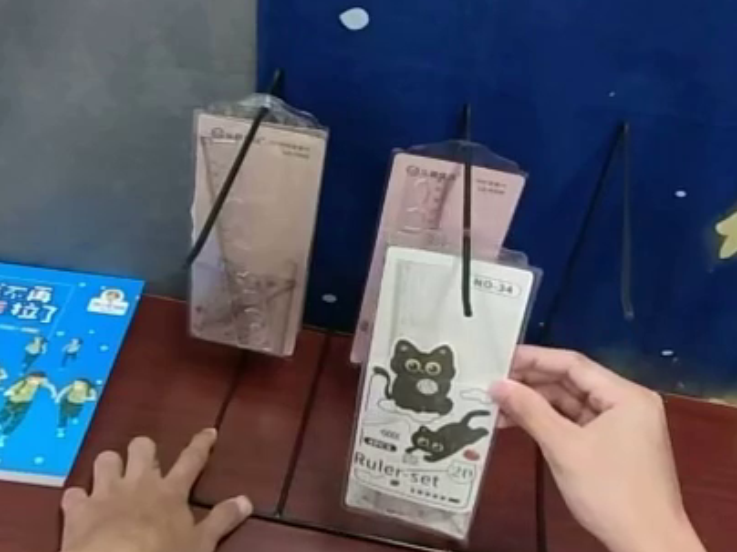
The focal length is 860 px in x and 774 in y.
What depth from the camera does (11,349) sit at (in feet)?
2.198

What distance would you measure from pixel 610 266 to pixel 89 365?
41.2 cm

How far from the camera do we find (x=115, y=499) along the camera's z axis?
0.538 metres

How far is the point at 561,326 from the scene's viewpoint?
0.714 m

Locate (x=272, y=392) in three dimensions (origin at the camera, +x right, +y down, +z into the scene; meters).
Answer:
(-0.077, 0.104, 0.701)

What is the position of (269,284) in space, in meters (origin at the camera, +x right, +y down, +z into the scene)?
(-0.071, 0.007, 0.623)

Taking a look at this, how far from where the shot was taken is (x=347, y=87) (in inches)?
23.12

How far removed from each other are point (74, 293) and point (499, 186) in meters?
0.385

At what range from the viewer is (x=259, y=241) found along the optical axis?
0.598 metres

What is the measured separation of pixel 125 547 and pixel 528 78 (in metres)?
0.405

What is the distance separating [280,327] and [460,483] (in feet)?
0.631

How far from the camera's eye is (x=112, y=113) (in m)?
0.627

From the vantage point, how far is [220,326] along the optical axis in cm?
66.1

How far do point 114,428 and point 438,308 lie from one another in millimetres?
285

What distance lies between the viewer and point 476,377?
49.9 centimetres

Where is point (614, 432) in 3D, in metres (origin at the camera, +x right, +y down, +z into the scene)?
(0.126, 0.089, 0.448)

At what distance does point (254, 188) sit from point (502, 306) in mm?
194

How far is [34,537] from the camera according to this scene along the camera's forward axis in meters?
0.573
